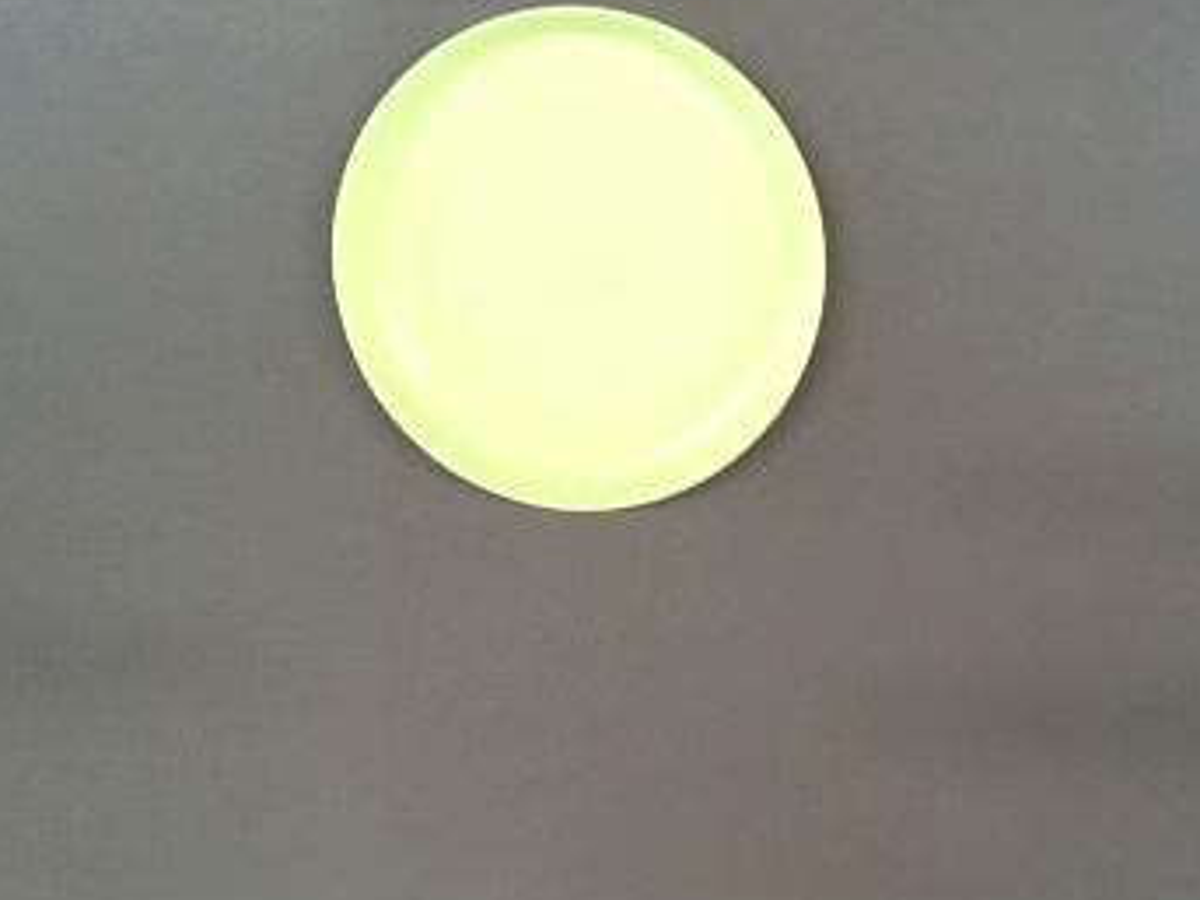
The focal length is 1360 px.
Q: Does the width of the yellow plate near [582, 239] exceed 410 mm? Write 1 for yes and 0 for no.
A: 0
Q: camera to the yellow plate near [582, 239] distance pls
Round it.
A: 52 cm
